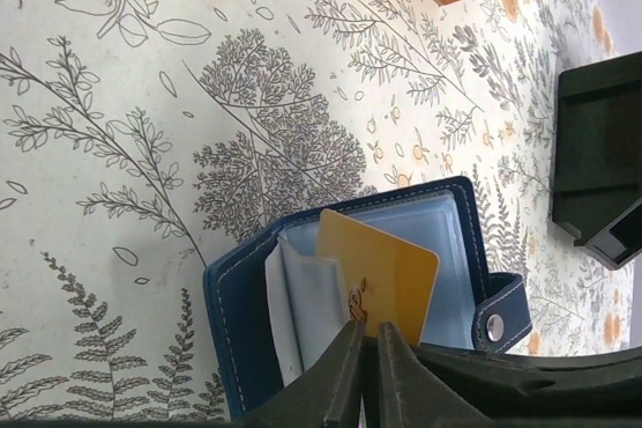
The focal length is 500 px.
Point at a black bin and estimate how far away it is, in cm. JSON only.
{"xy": [607, 149], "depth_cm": 42.2}
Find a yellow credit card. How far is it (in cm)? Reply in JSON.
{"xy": [377, 271], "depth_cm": 15.8}
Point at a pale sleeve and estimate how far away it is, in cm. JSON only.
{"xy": [298, 301], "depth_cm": 17.2}
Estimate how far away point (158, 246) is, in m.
0.162
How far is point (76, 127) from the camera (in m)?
0.143
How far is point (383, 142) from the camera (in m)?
0.255
